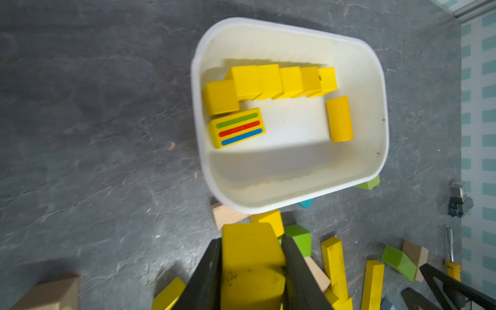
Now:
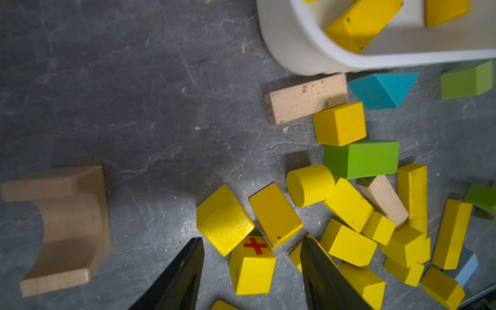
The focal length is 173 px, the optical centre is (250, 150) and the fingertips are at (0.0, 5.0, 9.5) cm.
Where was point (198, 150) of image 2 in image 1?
[157, 253]
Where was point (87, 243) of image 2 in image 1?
out of view
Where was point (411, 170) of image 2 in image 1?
[329, 246]
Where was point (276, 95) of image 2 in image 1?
[217, 209]
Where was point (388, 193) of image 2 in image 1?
[312, 267]
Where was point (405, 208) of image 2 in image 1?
[327, 276]
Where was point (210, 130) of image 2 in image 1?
[168, 236]
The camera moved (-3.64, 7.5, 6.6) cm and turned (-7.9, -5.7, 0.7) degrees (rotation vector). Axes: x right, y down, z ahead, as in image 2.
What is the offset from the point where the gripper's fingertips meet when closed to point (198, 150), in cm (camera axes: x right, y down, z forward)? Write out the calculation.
In image 1: (157, 253)
Lens distortion: small, but non-square pixels can throw off triangulation
Estimated depth ≈ 13.5 cm
Right of the camera = (x - centre x) × depth / focal length = (198 - 250) × 13.5 / 173 = -4.1 cm
Down from the camera = (y - centre y) × depth / focal length = (150 - 150) × 13.5 / 173 = 0.0 cm
From the fingertips = (right, down, depth) - fingertips = (-4.1, 0.0, 13.5) - (0.0, 5.0, 9.5) = (-4.1, -5.0, 4.0) cm
Between the fingers? no
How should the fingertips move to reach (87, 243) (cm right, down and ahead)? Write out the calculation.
In image 1: out of view, so can't triangulate
Estimated depth ≈ 10.9 cm
Right of the camera ≈ -10.3 cm
Down from the camera ≈ 5.5 cm
From the fingertips = (right, down, depth) - fingertips = (-10.3, 5.5, 10.9) - (0.0, 5.0, 9.5) = (-10.3, 0.5, 1.4) cm
Between the fingers? no
